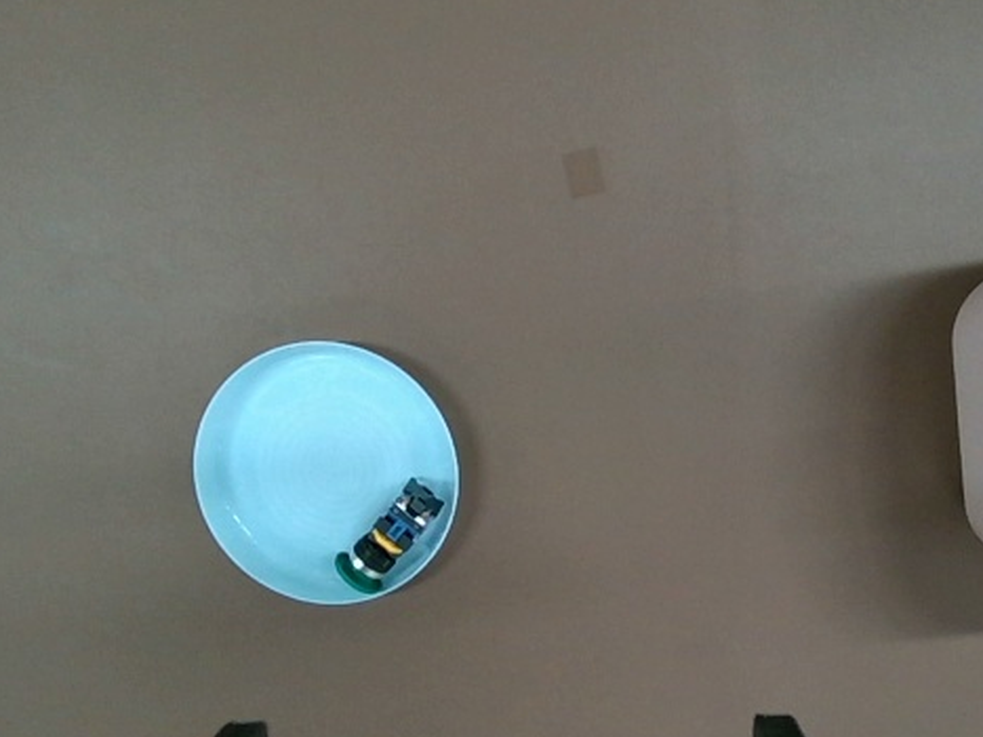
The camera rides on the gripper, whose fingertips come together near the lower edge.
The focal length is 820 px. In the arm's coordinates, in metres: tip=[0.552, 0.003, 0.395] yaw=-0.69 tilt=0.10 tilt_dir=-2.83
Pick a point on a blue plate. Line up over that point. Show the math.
Blue plate: at (316, 434)
Where the gripper would land: (585, 413)
Error right in the picture ≈ -0.188 m
Error up in the picture ≈ -0.013 m
Picture right, in the arm's axes = (cos(yaw), sin(yaw)) = (cos(-0.69), sin(-0.69)) = (0.771, -0.637)
Picture up, in the arm's axes = (-sin(yaw), cos(yaw)) = (0.637, 0.771)
Move = error right * picture right + error up * picture up = -0.188 * (0.771, -0.637) + (-0.013) * (0.637, 0.771) = (-0.153, 0.110) m
New position = tip + move = (0.552, 0.003) + (-0.153, 0.110) = (0.399, 0.113) m
Distance to move = sqrt((-0.153)^2 + 0.110^2) = 0.188 m
Already lined up (within 0.02 m)? 0.188 >= 0.02, so no
